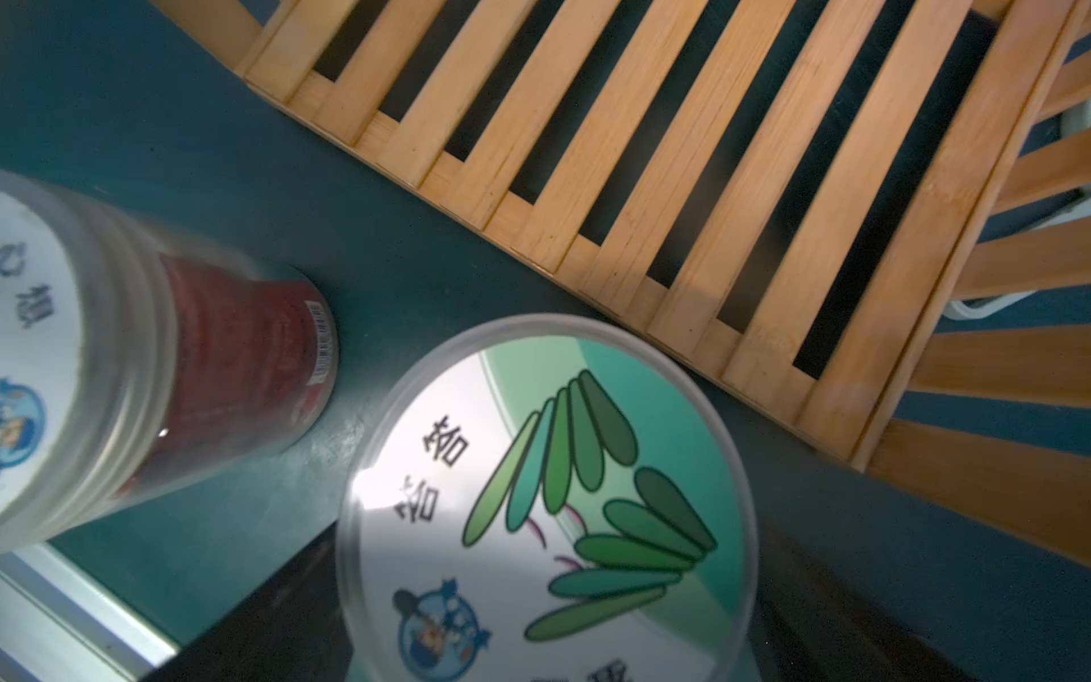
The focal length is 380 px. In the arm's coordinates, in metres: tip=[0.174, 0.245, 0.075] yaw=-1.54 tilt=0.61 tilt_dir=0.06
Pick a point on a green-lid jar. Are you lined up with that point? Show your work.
Green-lid jar: pixel (549, 507)
Where the gripper would land if lowered straight down: (548, 538)
Error right in the image ≈ 0.000 m
Error up in the image ≈ 0.015 m
Image right, in the arm's axes = (cos(yaw), sin(yaw)) = (cos(-1.54), sin(-1.54)) = (0.031, -1.000)
Image up, in the arm's axes = (-sin(yaw), cos(yaw)) = (1.000, 0.031)
Move = error right × image right + error up × image up = 0.000 × (0.031, -1.000) + 0.015 × (1.000, 0.031) = (0.015, 0.000) m
Target = tip + move = (0.174, 0.245) + (0.015, 0.000) = (0.189, 0.245) m
Length of the move = √(0.015² + 0.000²) = 0.015 m
Lined up (within 0.02 m)? 0.015 < 0.02, so yes
